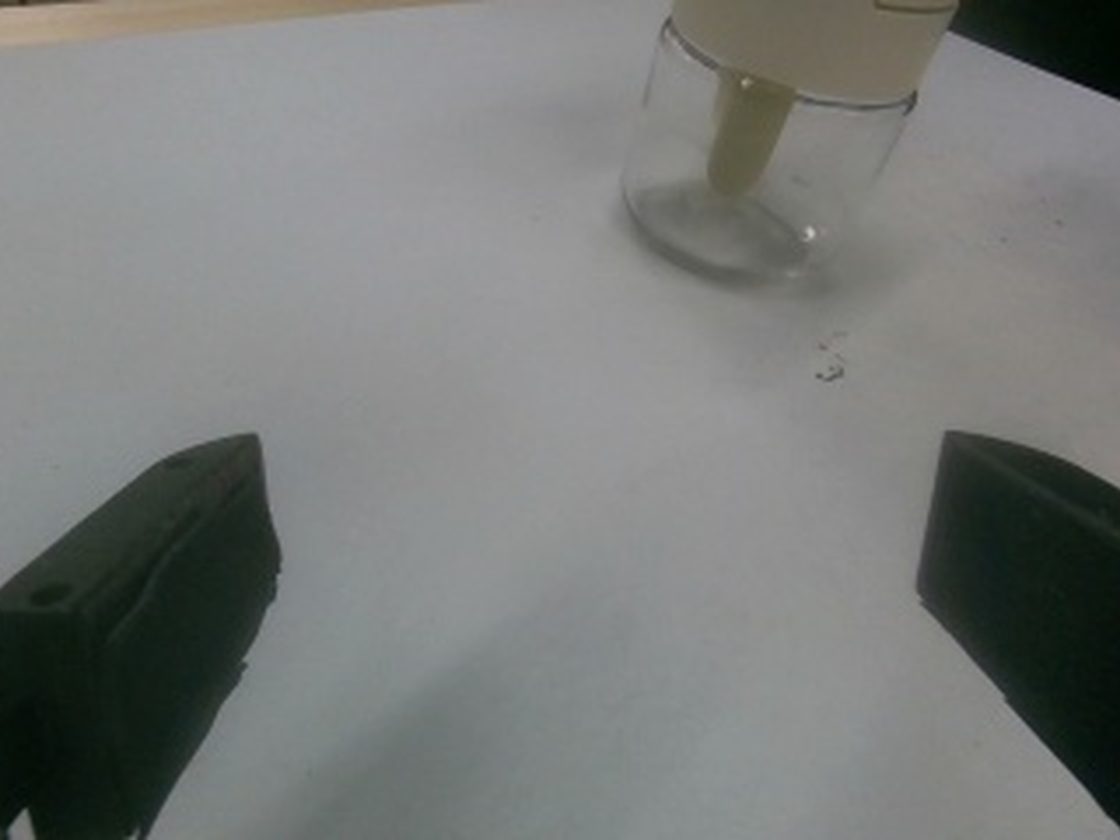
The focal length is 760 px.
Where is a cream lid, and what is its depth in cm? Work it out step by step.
Position in the image: (838, 47)
Opposite edges: (705, 50), (932, 50)
Span in the image = 932 - 705 = 227 px
Physical span ~ 6.4 cm
Distance = focal length * physical span / span in the image = 760 * 6.4 / 227 = 21.4 cm
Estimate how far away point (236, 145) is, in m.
0.282
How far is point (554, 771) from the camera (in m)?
0.143
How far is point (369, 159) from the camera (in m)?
0.290
